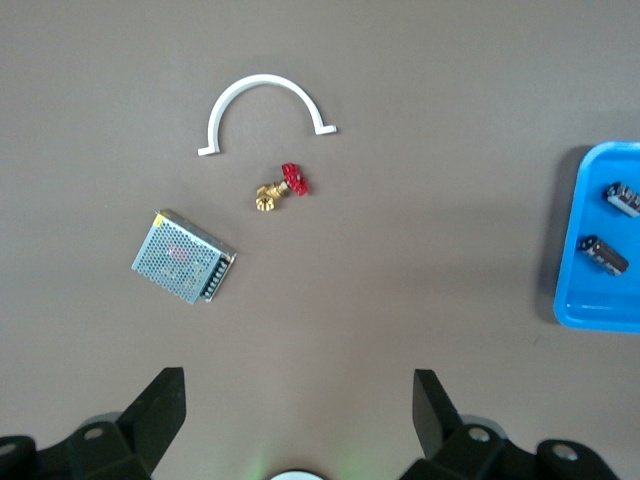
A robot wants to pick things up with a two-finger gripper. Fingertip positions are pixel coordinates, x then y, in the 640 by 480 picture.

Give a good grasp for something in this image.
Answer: [[255, 70], [259, 93]]

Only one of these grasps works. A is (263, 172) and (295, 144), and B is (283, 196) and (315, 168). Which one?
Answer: B

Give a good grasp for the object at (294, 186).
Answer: [[285, 185], [307, 171]]

